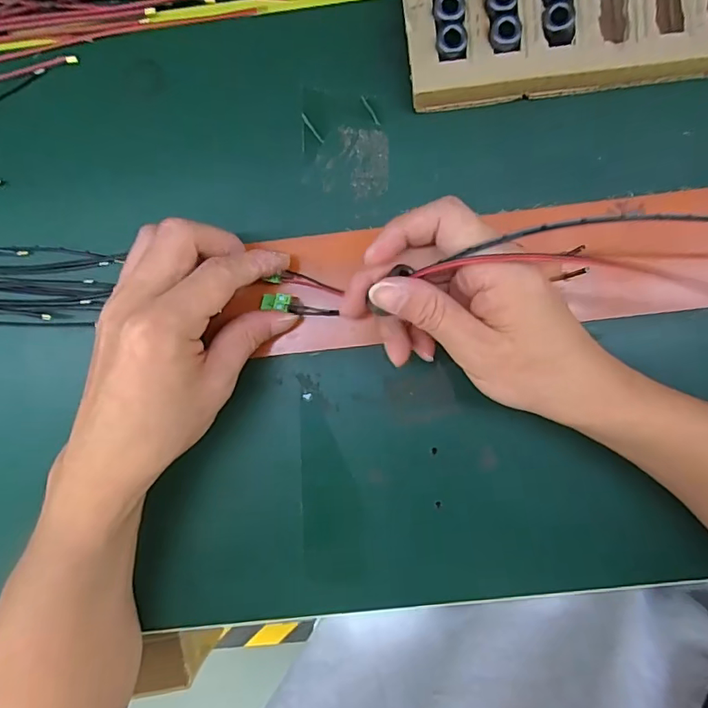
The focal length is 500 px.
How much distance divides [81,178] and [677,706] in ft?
1.47

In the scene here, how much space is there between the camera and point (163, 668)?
0.71 m

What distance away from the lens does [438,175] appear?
316mm

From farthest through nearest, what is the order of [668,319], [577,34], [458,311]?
1. [668,319]
2. [577,34]
3. [458,311]

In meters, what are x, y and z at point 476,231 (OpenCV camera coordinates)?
(0.058, -0.057, 0.232)

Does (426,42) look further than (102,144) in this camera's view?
No

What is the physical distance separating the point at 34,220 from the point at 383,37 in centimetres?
25.4

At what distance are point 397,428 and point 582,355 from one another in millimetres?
128

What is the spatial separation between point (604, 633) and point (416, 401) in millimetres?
168

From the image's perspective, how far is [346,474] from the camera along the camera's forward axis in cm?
32.8

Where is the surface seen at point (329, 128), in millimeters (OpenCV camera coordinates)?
(-15, -144, 319)

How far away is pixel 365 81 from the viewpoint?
1.036ft

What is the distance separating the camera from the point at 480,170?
12.43 inches

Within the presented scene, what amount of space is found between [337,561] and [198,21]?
36.1cm

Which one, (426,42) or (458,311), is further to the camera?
(426,42)

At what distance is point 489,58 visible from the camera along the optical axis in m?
0.28

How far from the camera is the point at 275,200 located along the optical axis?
0.32 metres

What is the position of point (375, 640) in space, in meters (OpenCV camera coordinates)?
(0.014, 0.185, 0.325)

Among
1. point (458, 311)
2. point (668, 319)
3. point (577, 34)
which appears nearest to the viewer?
point (458, 311)

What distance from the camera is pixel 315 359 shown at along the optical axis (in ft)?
1.06

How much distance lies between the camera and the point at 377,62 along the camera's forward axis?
31.5 cm

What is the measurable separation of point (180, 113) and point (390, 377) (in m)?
0.22

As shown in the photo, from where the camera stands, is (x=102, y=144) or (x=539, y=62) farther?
(x=102, y=144)
